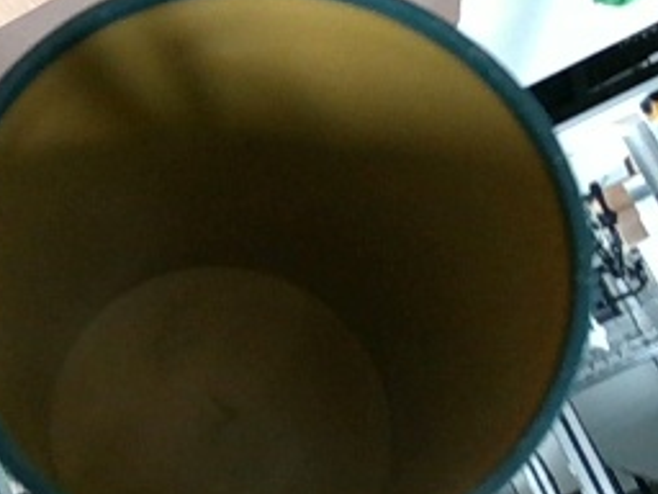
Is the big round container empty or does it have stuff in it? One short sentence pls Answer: It looks empty.
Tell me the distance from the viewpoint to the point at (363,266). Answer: The point at (363,266) sits about 172 millimeters away.
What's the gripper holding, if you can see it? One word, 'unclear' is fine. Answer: Unclear
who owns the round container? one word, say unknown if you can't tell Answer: Unknown
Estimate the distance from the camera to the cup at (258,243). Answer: Looks like 181 millimeters.
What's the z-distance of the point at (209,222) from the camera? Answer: The camera is 176 millimeters from the point at (209,222).
